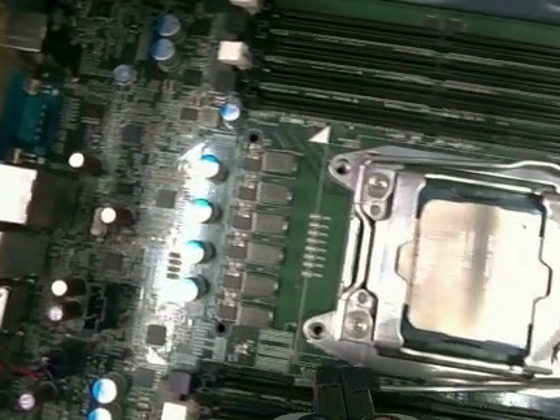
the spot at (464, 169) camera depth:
0.173 m
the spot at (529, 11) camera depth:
0.174 m
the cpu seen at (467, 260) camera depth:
0.166 m
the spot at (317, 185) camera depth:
0.180 m
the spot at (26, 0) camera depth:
0.175 m
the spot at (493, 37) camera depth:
0.177 m
